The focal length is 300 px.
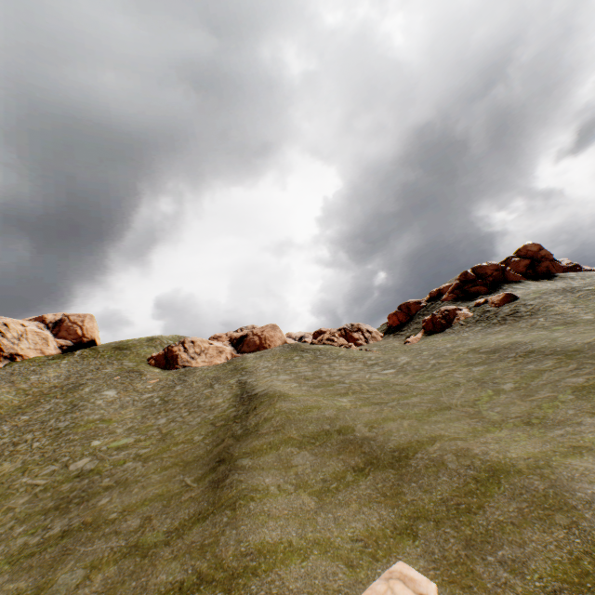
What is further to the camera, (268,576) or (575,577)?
(268,576)

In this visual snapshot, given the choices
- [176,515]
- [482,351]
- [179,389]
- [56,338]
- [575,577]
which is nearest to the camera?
[575,577]

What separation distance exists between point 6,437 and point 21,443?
11.6 ft

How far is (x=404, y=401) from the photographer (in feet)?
59.4

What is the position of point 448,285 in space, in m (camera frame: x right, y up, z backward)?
(26.14, 2.01, -51.47)

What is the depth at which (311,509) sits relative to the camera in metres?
9.98

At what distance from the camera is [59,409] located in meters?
32.2

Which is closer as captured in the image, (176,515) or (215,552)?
(215,552)

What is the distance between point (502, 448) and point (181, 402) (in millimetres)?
27979

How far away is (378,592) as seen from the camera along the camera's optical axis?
21.9 feet

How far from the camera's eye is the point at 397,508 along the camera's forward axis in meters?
9.38

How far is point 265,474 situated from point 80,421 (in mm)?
25344

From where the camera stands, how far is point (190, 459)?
16.7 metres

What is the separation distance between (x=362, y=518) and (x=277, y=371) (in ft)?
77.9

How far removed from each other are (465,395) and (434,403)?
2019mm

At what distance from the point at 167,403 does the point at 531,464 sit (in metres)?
30.5

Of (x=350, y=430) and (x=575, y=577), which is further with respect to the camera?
(x=350, y=430)

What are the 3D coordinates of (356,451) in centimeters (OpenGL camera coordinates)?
(258, -673, -1301)

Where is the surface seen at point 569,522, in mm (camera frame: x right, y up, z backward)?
(6441, -5340, -7047)

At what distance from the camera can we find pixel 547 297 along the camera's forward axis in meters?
33.7

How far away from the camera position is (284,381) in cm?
2700

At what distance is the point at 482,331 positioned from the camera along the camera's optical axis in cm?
3328

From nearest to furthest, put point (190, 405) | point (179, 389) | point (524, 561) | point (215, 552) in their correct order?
point (524, 561)
point (215, 552)
point (190, 405)
point (179, 389)
